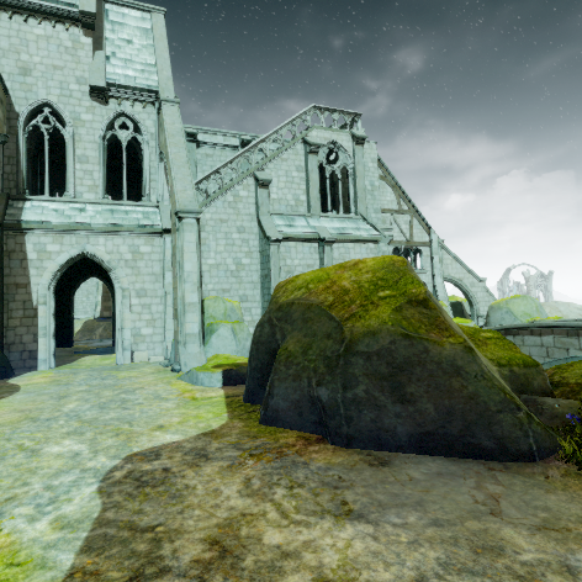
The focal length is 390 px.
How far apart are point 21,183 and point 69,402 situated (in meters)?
11.1

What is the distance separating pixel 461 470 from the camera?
5.41 meters

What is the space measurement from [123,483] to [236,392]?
5209 millimetres

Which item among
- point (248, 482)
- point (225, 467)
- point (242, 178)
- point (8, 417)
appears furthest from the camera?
point (242, 178)

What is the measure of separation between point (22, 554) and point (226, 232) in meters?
17.6

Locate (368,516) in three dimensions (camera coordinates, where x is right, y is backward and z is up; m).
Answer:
(0.80, -4.32, -2.37)

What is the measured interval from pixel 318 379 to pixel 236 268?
14.2 meters

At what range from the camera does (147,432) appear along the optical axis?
7248 mm

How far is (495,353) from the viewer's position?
8492 mm

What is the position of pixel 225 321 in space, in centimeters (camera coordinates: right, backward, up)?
(-257, -1519, -114)

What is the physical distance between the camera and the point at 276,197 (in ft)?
71.2

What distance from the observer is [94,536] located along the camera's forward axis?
3975mm

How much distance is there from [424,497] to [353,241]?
18639 mm

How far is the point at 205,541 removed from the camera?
388cm

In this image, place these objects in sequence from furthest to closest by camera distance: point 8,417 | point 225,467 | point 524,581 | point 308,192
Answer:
point 308,192
point 8,417
point 225,467
point 524,581

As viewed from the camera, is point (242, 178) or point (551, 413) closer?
point (551, 413)

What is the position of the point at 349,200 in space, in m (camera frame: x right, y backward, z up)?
(3.55, -24.23, 5.60)

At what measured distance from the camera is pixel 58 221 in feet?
51.1

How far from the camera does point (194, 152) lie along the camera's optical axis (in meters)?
22.1

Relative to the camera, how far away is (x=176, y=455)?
6.09m

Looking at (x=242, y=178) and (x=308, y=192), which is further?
(x=308, y=192)

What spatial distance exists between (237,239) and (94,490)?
16.5 m

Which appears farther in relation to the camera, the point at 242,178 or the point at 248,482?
the point at 242,178
